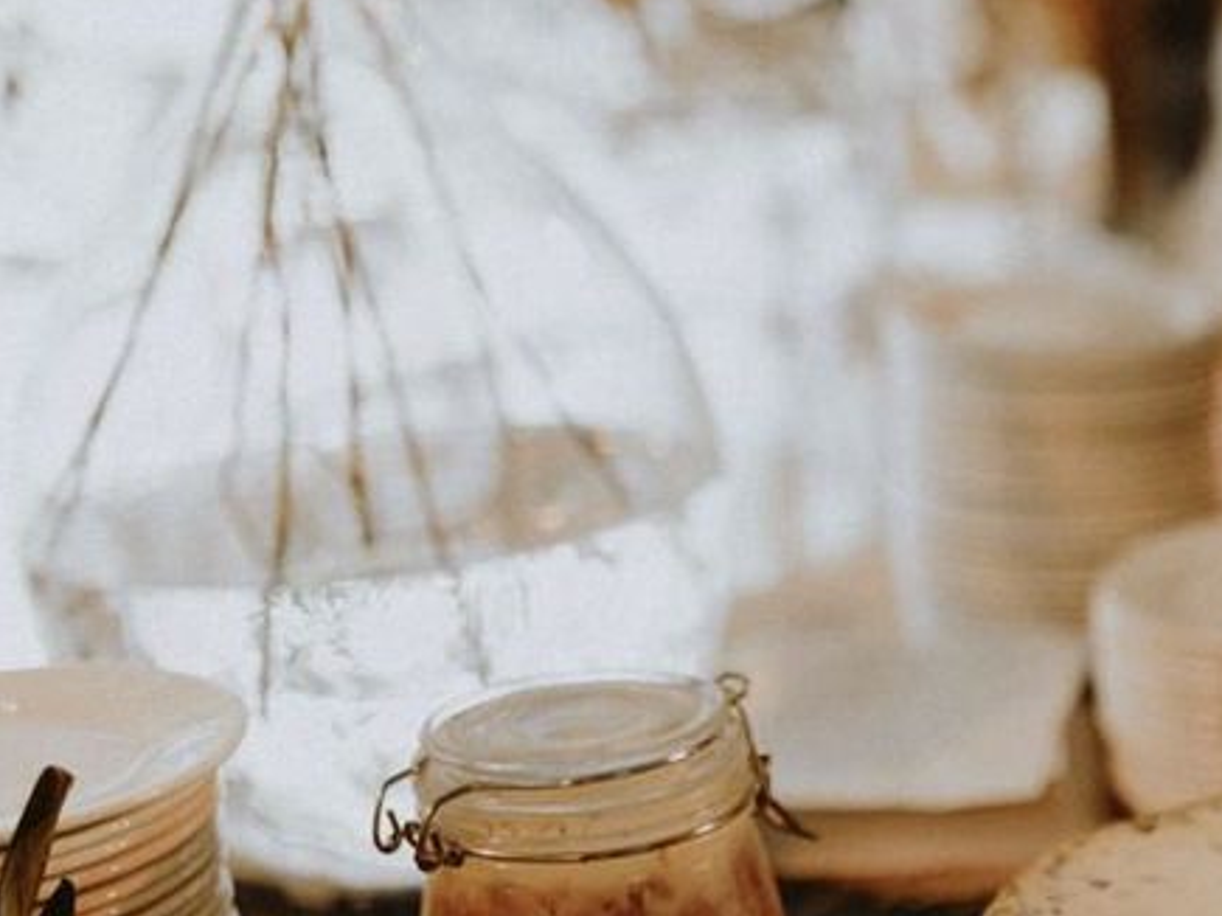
Which one is closer up, the glass vase or the metal clasp on jar at column 462, row 852?
the metal clasp on jar
Compare the depth of the surface at column 99, row 332 and the glass jar at column 596, row 908; which is closer to the camera?
the glass jar at column 596, row 908
Camera-to-surface at column 349, row 282 range? Roughly is fine. Spell it out.
one hundred thirty centimetres
How far from the camera would you say the surface at column 94, row 102 is? Roughly is fine. Spell it out.
one hundred eighty-five centimetres
